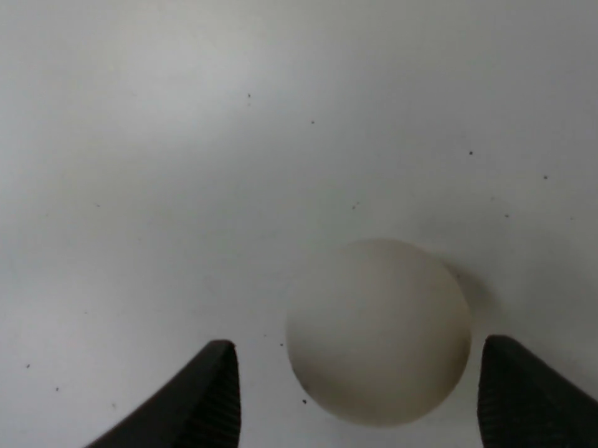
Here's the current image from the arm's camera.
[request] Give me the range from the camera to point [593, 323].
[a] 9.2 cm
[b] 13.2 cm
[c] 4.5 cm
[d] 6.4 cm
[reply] [b] 13.2 cm
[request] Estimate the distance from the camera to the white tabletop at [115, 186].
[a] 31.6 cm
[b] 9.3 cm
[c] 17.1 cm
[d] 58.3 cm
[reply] [c] 17.1 cm
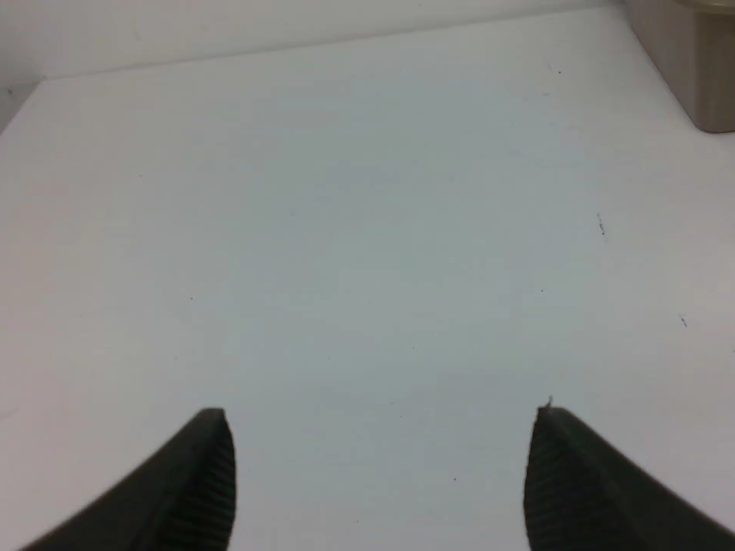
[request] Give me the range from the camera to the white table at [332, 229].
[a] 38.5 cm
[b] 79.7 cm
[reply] [a] 38.5 cm
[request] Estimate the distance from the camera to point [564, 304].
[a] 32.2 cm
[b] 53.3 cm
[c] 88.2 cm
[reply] [a] 32.2 cm
